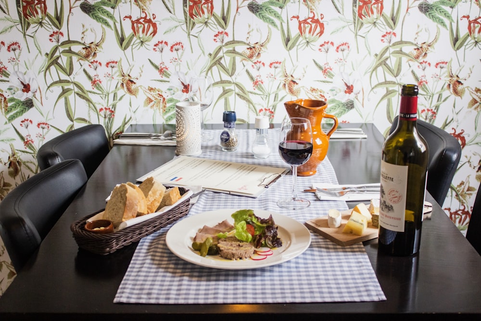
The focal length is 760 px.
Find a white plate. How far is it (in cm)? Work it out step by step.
Location: (197, 222)
Edges: (165, 239), (310, 240)
Span in pixels = sqrt((310 - 165)**2 + (240 - 239)**2) = 145 px
Real span ~ 26.6 cm
Distance from the camera = focal length * real span / span in pixels = 760 * 26.6 / 145 = 139.4 cm
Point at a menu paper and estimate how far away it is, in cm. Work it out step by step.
Location: (216, 175)
Edges: (137, 178), (283, 174)
Span in pixels = sqrt((283 - 137)**2 + (178 - 174)**2) = 146 px
Real span ~ 35.3 cm
Distance from the camera = focal length * real span / span in pixels = 760 * 35.3 / 146 = 183.8 cm
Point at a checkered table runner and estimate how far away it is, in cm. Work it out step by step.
Location: (259, 283)
Edges: (131, 263), (361, 244)
Span in pixels = sqrt((361 - 131)**2 + (263 - 244)**2) = 231 px
Real span ~ 40.1 cm
Distance from the camera = focal length * real span / span in pixels = 760 * 40.1 / 231 = 131.9 cm
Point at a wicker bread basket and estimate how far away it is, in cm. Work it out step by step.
Location: (127, 232)
Edges: (78, 244), (187, 212)
Span in pixels = sqrt((187 - 78)**2 + (244 - 212)**2) = 114 px
Real span ~ 20.9 cm
Distance from the camera = focal length * real span / span in pixels = 760 * 20.9 / 114 = 139.3 cm
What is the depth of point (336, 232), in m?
1.452
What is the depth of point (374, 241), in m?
1.439
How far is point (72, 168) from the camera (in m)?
1.768
